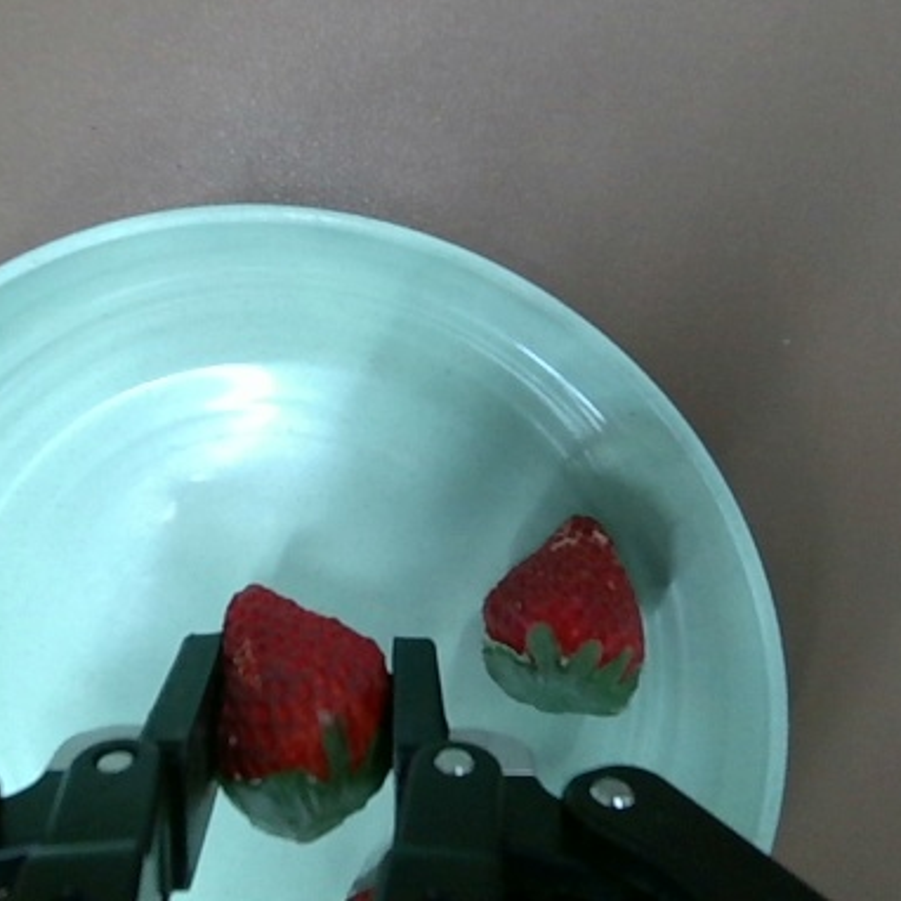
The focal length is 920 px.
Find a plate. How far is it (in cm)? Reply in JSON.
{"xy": [180, 406], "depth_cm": 18.8}
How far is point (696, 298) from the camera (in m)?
0.19
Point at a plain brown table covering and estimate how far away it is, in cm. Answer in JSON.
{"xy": [737, 53], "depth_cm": 18.8}
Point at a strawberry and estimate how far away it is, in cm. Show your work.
Position in the image: (562, 647)
Opposite edges: (564, 522), (564, 711)
Apparent size = 711 - 522 = 189 px
True size ≈ 3.5 cm
Depth = focal length * true size / apparent size = 920 * 3.5 / 189 = 17.0 cm
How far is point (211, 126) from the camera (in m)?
0.19
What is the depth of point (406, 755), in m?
0.12
